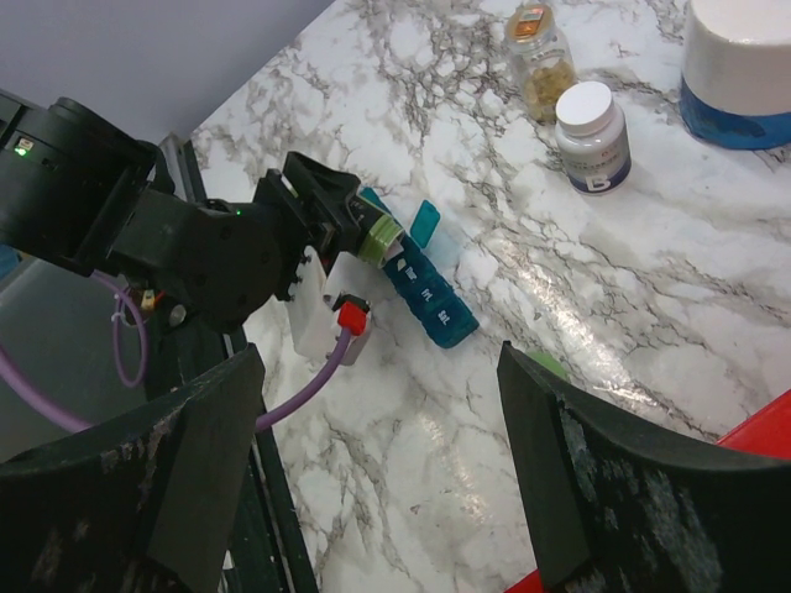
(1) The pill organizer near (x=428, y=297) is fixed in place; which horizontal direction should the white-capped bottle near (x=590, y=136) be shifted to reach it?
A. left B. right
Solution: A
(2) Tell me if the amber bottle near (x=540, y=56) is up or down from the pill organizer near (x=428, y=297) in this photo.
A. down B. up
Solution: B
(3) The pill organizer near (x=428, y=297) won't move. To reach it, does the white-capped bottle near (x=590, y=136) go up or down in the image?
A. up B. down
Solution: B
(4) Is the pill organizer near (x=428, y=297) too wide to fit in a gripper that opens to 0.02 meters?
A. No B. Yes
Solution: B
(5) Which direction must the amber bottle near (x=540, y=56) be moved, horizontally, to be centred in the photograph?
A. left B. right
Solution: A
